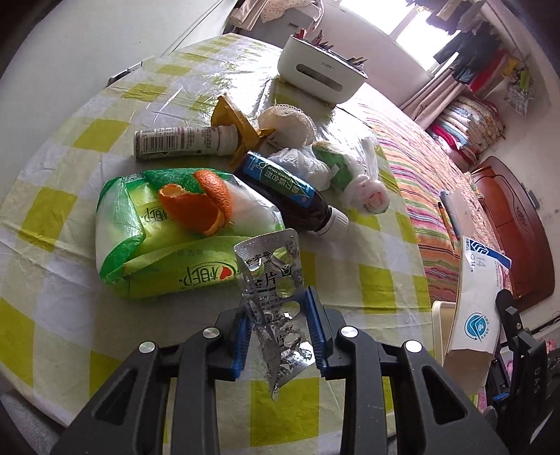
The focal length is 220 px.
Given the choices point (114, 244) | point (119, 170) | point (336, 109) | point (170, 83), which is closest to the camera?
point (114, 244)

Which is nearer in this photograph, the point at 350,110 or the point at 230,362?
the point at 230,362

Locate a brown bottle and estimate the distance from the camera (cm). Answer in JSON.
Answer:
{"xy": [291, 196], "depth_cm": 16.9}

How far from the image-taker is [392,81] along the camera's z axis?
1880mm

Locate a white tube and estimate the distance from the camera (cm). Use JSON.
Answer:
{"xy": [182, 142], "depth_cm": 16.8}

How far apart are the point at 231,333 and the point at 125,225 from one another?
89mm

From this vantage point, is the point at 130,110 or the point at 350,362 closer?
the point at 350,362

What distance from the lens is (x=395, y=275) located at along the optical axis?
24.3 cm

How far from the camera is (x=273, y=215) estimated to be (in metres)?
0.146

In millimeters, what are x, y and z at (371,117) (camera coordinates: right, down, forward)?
(315, -416, 609)

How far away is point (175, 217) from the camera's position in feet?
0.365

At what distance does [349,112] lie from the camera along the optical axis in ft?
1.613

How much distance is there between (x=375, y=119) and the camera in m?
0.609

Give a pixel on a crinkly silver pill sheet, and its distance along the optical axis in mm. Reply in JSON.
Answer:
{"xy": [277, 298], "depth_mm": 102}

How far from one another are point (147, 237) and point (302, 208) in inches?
4.64

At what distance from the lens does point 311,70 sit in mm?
361

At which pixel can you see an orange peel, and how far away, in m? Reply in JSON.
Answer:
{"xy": [200, 205], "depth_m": 0.110}

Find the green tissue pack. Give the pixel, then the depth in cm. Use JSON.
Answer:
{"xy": [165, 242], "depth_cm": 11.3}

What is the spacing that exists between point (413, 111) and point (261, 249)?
10.058 feet

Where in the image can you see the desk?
[70,147]

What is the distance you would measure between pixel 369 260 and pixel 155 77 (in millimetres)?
429

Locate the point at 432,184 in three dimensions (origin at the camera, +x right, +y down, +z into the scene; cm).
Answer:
(45.1, -15.7, 50.8)

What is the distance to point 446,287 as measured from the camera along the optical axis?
1.691 ft
